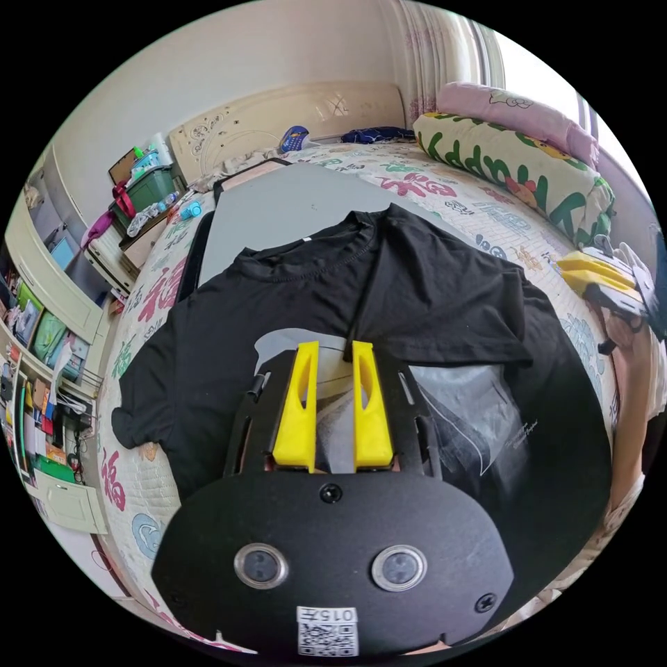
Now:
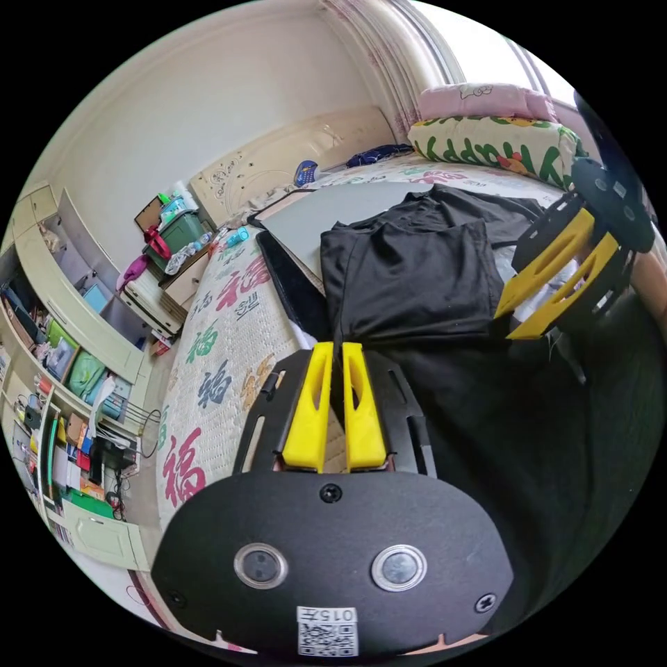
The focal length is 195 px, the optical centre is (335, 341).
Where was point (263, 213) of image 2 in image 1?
[231, 181]
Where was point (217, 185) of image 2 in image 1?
[195, 140]
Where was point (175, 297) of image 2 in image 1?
[133, 260]
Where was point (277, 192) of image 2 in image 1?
[255, 156]
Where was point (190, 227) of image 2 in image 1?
[158, 185]
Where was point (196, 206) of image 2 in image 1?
[170, 161]
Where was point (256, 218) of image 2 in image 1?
[222, 185]
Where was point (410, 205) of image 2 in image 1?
[343, 237]
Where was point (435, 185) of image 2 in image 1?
[392, 208]
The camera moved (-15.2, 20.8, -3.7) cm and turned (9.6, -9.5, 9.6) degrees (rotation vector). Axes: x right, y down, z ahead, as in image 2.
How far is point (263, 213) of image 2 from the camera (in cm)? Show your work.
In image 1: (231, 181)
Lens distortion: too large to triangulate
Depth by eye ≈ 138.3 cm
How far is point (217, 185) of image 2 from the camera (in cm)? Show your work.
In image 1: (195, 140)
Lens distortion: too large to triangulate
Depth by eye ≈ 151.3 cm
